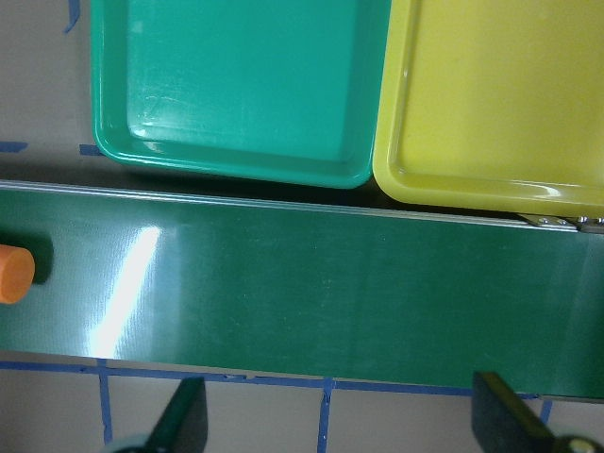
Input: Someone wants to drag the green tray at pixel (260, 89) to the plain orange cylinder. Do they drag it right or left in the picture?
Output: left
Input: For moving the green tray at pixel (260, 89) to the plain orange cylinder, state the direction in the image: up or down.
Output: down
